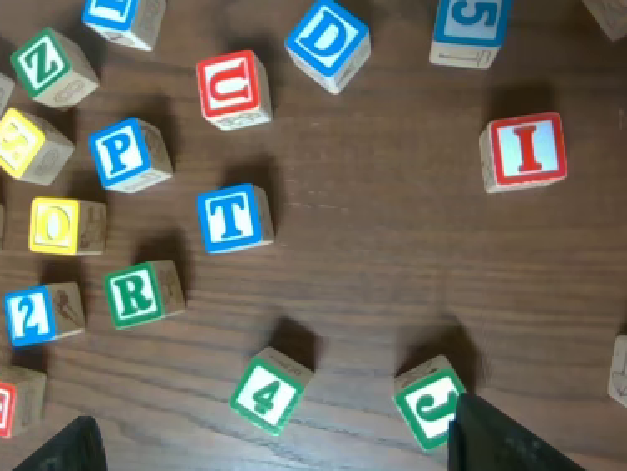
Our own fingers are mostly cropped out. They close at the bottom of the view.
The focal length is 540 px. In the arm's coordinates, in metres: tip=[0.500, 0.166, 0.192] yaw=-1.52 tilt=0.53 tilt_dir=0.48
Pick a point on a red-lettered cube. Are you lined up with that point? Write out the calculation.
Red-lettered cube: pixel (521, 142)
Going straight down, the gripper lands at: (351, 338)
Offset right in the picture ≈ 0.078 m
Offset up in the picture ≈ 0.092 m
Picture right, in the arm's axes = (cos(yaw), sin(yaw)) = (cos(-1.52), sin(-1.52)) = (0.051, -0.999)
Picture up, in the arm's axes = (-sin(yaw), cos(yaw)) = (0.999, 0.051)
Move = offset right · picture right + offset up · picture up = 0.078 · (0.051, -0.999) + 0.092 · (0.999, 0.051) = (0.096, -0.073) m
Goal = tip + move = (0.500, 0.166) + (0.096, -0.073) = (0.596, 0.093) m
Length of the move = √(0.096² + (-0.073)²) = 0.121 m
Lined up (within 0.02 m)? 0.121 ≥ 0.02, so no
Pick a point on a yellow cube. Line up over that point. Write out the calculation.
Yellow cube: pixel (65, 232)
Going straight down, the gripper lands at: (351, 338)
Offset right in the picture ≈ -0.150 m
Offset up in the picture ≈ 0.056 m
Picture right, in the arm's axes = (cos(yaw), sin(yaw)) = (cos(-1.52), sin(-1.52)) = (0.051, -0.999)
Picture up, in the arm's axes = (-sin(yaw), cos(yaw)) = (0.999, 0.051)
Move = offset right · picture right + offset up · picture up = -0.150 · (0.051, -0.999) + 0.056 · (0.999, 0.051) = (0.048, 0.153) m
Goal = tip + move = (0.500, 0.166) + (0.048, 0.153) = (0.548, 0.319) m
Length of the move = √(0.048² + 0.153²) = 0.160 m
Lined up before moving (within 0.02 m)? 0.160 ≥ 0.02, so no
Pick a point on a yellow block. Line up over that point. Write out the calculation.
Yellow block: pixel (19, 138)
Going straight down, the gripper lands at: (351, 338)
Offset right in the picture ≈ -0.179 m
Offset up in the picture ≈ 0.108 m
Picture right, in the arm's axes = (cos(yaw), sin(yaw)) = (cos(-1.52), sin(-1.52)) = (0.051, -0.999)
Picture up, in the arm's axes = (-sin(yaw), cos(yaw)) = (0.999, 0.051)
Move = offset right · picture right + offset up · picture up = -0.179 · (0.051, -0.999) + 0.108 · (0.999, 0.051) = (0.099, 0.184) m
Goal = tip + move = (0.500, 0.166) + (0.099, 0.184) = (0.599, 0.350) m
Length of the move = √(0.099² + 0.184²) = 0.209 m
Lined up before moving (within 0.02 m)? 0.209 ≥ 0.02, so no
